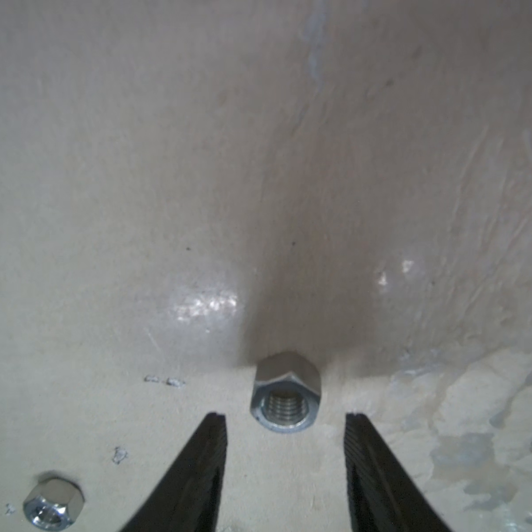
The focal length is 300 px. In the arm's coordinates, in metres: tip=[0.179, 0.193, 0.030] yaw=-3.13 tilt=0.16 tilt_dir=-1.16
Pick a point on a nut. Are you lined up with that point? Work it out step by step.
Nut: pixel (55, 499)
Going straight down, the gripper lands at: (287, 431)
Offset right in the picture ≈ -0.111 m
Offset up in the picture ≈ -0.068 m
Picture right, in the arm's axes = (cos(yaw), sin(yaw)) = (cos(-3.13), sin(-3.13)) = (-1.000, -0.012)
Picture up, in the arm's axes = (-sin(yaw), cos(yaw)) = (0.012, -1.000)
Move = offset right × picture right + offset up × picture up = -0.111 × (-1.000, -0.012) + (-0.068) × (0.012, -1.000) = (0.110, 0.069) m
Goal = tip + move = (0.179, 0.193) + (0.110, 0.069) = (0.289, 0.262) m
Distance to move = √(0.110² + 0.069²) = 0.130 m
Lined up (within 0.02 m)? 0.130 ≥ 0.02, so no
